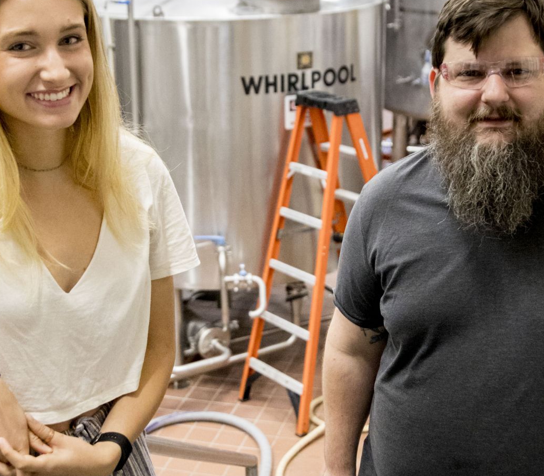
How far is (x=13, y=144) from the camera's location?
58.0 inches

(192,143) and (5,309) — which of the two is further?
(192,143)

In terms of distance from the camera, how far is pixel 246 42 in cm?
472

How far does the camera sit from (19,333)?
1.42 meters

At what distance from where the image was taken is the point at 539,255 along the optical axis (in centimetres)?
159

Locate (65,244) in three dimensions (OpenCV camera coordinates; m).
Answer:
(-0.30, 0.01, 1.48)

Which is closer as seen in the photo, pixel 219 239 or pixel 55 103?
pixel 55 103

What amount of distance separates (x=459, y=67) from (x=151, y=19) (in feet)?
10.7

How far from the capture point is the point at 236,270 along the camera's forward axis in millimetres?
5021

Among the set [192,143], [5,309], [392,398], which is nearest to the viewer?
[5,309]

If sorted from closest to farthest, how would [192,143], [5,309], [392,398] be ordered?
[5,309] < [392,398] < [192,143]

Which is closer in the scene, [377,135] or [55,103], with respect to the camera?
[55,103]

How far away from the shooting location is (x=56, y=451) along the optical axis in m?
1.40

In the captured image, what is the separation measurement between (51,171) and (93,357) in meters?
0.28

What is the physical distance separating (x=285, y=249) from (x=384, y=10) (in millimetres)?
1435

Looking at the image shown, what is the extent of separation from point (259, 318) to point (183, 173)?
2.52 feet

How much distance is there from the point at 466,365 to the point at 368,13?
376 centimetres

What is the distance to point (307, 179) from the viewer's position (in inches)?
196

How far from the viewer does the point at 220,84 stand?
4733mm

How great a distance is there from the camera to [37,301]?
1416mm

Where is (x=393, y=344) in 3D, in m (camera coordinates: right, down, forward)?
(0.21, 0.18, 1.74)

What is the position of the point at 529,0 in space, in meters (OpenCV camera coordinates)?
(0.41, -0.38, 1.63)

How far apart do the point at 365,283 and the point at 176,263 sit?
0.35 m
